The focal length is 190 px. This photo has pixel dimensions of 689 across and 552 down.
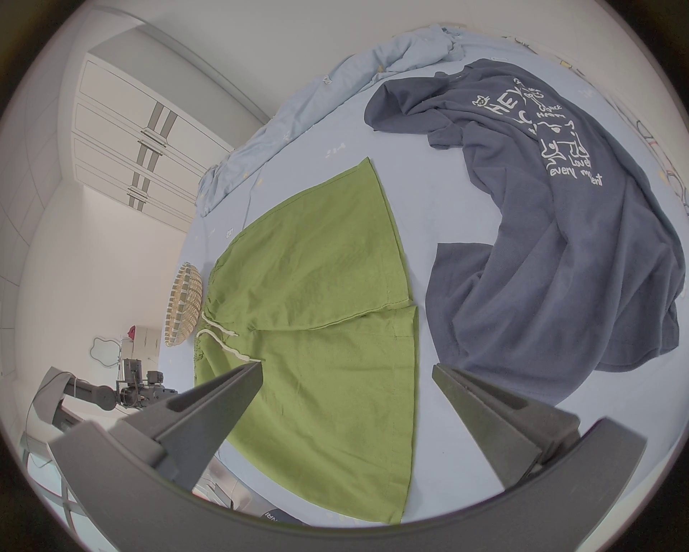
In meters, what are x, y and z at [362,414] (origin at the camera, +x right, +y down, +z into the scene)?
(0.020, 0.148, 0.172)

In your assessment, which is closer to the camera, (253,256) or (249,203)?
(253,256)

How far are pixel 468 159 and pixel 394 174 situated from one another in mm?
108

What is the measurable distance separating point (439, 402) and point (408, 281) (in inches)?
4.88

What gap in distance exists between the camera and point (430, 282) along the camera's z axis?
7.10 inches

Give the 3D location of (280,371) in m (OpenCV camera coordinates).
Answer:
(-0.091, 0.135, 0.242)

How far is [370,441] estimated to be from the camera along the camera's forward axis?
15.7 centimetres

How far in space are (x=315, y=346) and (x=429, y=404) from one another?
14.7 centimetres

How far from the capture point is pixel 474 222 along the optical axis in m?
0.176

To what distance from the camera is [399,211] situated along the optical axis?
231 mm

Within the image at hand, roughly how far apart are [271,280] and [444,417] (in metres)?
0.287

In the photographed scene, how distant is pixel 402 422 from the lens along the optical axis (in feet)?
0.491

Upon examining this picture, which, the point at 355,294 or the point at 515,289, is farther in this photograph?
the point at 355,294

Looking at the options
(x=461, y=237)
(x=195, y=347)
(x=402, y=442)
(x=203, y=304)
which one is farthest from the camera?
(x=203, y=304)

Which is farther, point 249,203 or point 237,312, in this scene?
point 249,203

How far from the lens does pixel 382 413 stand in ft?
0.534

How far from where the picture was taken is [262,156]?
0.574 metres

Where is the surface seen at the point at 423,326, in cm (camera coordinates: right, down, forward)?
(7.9, 4.9, 17.4)

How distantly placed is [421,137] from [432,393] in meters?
0.357

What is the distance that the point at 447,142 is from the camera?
0.682 feet

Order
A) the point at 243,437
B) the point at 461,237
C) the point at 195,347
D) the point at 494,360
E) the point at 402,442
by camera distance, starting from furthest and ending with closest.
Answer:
the point at 195,347 → the point at 243,437 → the point at 461,237 → the point at 402,442 → the point at 494,360

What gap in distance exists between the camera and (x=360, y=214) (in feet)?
0.846

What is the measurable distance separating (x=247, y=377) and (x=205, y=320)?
0.436 meters
